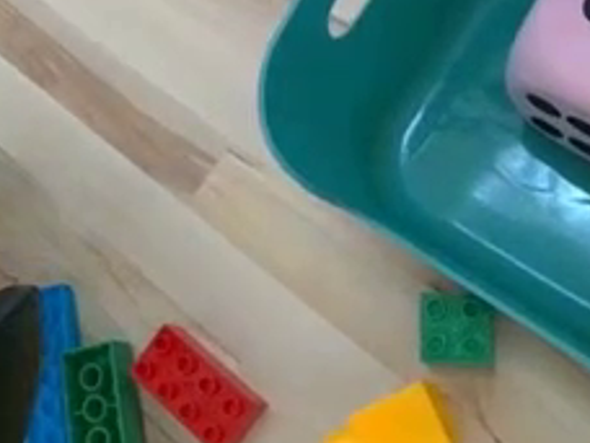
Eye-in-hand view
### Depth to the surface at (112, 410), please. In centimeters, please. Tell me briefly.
43.2 cm from the camera.

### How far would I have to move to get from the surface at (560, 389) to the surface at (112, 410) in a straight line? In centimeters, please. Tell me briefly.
They're about 21.9 cm apart.

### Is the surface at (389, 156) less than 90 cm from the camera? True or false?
True

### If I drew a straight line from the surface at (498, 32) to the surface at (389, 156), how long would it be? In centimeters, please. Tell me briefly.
~8.3 cm

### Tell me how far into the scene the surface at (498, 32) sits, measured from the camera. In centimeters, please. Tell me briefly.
Looks like 42.1 cm.

